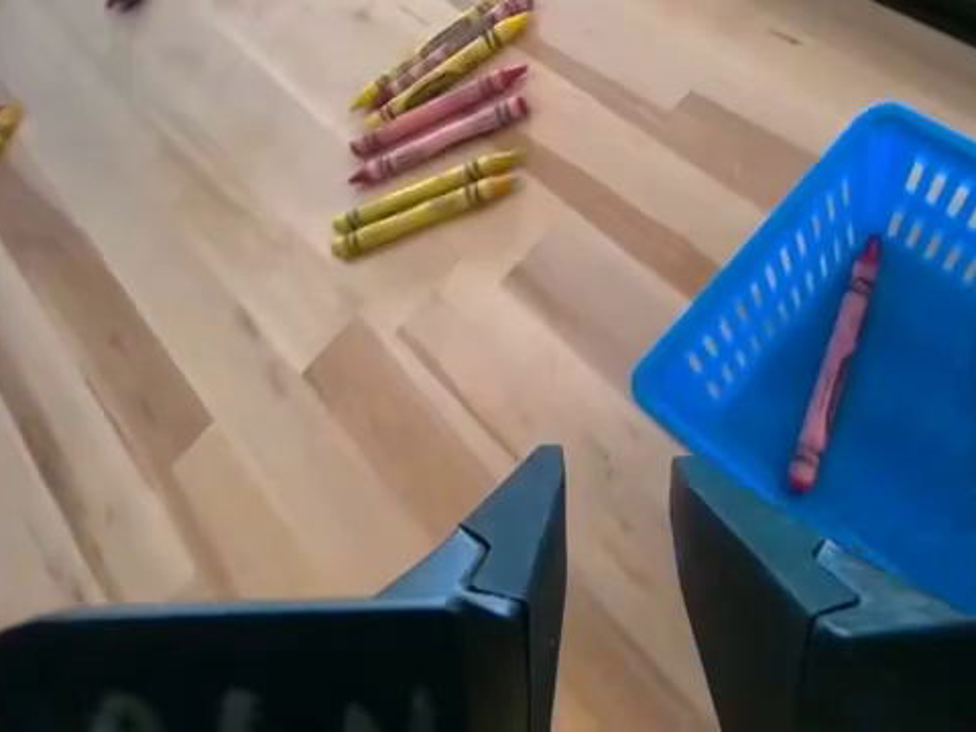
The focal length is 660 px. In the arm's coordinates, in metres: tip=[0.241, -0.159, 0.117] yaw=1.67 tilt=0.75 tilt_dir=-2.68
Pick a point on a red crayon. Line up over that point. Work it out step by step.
Red crayon: at (814, 436)
Where the gripper would land: (719, 539)
Offset right in the image ≈ 0.034 m
Offset up in the image ≈ 0.031 m
Image right, in the arm's axes = (cos(yaw), sin(yaw)) = (cos(1.67), sin(1.67)) = (-0.099, 0.995)
Image up, in the arm's axes = (-sin(yaw), cos(yaw)) = (-0.995, -0.099)
Move = offset right × image right + offset up × image up = 0.034 × (-0.099, 0.995) + 0.031 × (-0.995, -0.099) = (-0.034, 0.031) m
New position = tip + move = (0.241, -0.159) + (-0.034, 0.031) = (0.207, -0.128) m
Distance to move = √((-0.034)² + 0.031²) = 0.046 m
Lined up already (within 0.02 m)? 0.046 ≥ 0.02, so no
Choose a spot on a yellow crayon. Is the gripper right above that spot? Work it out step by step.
Yellow crayon: at (358, 242)
Where the gripper would land: (719, 539)
Offset right in the image ≈ -0.151 m
Offset up in the image ≈ 0.133 m
Image right, in the arm's axes = (cos(yaw), sin(yaw)) = (cos(1.67), sin(1.67)) = (-0.099, 0.995)
Image up, in the arm's axes = (-sin(yaw), cos(yaw)) = (-0.995, -0.099)
Move = offset right × image right + offset up × image up = -0.151 × (-0.099, 0.995) + 0.133 × (-0.995, -0.099) = (-0.117, -0.163) m
New position = tip + move = (0.241, -0.159) + (-0.117, -0.163) = (0.124, -0.322) m
Distance to move = √((-0.117)² + (-0.163)²) = 0.201 m
Lined up (within 0.02 m)? 0.201 ≥ 0.02, so no
